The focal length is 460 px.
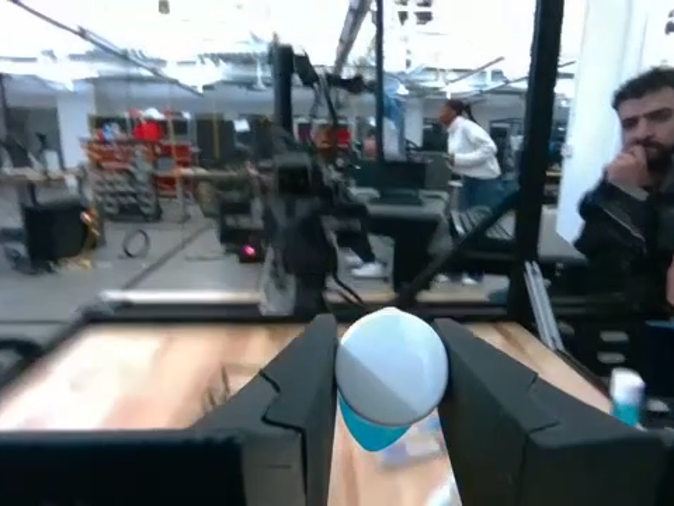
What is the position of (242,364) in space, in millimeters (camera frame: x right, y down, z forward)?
(-136, 161, 655)

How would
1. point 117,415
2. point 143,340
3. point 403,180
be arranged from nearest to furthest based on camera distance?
point 117,415
point 143,340
point 403,180

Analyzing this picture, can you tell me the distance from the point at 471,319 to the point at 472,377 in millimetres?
794

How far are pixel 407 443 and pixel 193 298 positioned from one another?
0.534 metres

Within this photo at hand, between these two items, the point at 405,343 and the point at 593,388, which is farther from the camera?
the point at 593,388

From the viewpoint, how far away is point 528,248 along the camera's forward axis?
788mm

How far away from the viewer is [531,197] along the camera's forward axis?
2.496 feet

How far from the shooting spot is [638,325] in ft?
2.766

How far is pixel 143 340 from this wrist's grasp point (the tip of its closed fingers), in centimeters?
70.6

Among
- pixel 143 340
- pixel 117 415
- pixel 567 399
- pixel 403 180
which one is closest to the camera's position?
pixel 567 399

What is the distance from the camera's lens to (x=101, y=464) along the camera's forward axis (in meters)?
0.036

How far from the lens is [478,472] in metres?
0.075

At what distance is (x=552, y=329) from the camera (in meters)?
0.739

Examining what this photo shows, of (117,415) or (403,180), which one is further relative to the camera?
(403,180)

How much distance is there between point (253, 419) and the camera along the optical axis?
0.199 feet

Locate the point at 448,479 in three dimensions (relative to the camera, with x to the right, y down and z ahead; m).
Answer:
(0.104, 0.212, 0.420)

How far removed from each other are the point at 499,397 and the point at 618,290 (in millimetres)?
969

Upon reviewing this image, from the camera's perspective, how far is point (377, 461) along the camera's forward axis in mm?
446

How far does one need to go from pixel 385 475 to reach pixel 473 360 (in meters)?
0.396

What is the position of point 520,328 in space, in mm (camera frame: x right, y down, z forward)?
(328, 134, 805)

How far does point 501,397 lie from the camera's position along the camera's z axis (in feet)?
0.220

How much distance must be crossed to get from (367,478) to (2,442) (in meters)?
0.439

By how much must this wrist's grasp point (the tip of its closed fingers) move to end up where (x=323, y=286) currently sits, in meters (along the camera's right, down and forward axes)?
(-0.034, 0.037, 0.674)

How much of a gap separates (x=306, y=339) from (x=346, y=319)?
0.710m

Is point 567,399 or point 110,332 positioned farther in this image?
point 110,332

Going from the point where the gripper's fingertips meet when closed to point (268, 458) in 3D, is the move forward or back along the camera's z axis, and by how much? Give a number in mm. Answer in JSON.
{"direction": "back", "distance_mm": 64}

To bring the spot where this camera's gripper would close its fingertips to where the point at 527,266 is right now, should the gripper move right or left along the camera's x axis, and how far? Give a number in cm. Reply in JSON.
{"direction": "right", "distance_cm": 32.3}
